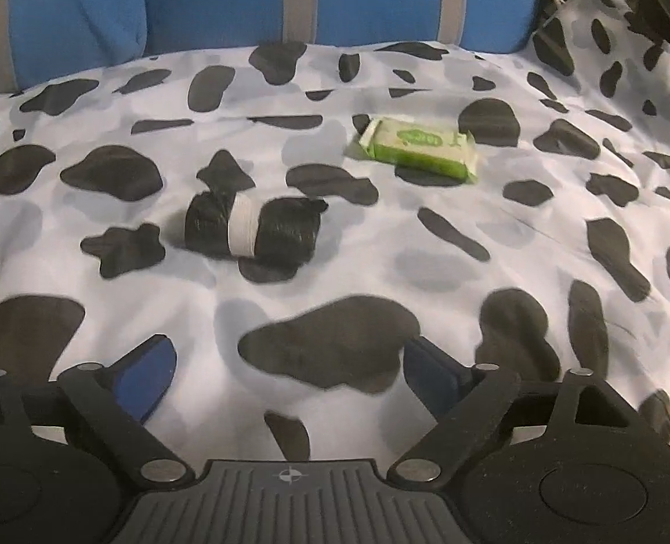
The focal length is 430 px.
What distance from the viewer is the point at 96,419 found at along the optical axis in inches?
2.79

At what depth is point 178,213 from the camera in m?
0.301

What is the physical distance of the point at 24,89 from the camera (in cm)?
40.6

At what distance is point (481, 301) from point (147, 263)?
220 mm

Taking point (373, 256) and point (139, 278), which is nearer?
point (139, 278)

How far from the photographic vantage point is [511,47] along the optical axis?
57.7cm

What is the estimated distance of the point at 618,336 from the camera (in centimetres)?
26.5

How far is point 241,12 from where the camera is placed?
0.450m

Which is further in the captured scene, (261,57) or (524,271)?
(261,57)

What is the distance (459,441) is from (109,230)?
286 mm

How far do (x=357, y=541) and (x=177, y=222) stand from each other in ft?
0.917

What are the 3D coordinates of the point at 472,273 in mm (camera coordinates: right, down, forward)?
(95, 2, 287)

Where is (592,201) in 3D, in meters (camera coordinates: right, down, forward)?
(0.252, -0.063, 0.362)

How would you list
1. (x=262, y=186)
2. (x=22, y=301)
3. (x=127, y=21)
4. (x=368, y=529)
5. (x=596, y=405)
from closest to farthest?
(x=368, y=529), (x=596, y=405), (x=22, y=301), (x=262, y=186), (x=127, y=21)

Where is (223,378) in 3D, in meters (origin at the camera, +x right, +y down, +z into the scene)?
(-0.058, 0.057, 0.220)

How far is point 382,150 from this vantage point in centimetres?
36.9

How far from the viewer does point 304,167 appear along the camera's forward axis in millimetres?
357

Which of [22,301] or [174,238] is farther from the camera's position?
[174,238]

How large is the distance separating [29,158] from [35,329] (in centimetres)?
17.6

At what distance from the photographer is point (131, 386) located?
0.327ft

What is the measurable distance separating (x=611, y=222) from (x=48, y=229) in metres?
0.477

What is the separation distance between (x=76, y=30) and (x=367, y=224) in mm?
410

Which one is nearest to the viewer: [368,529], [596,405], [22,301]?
[368,529]
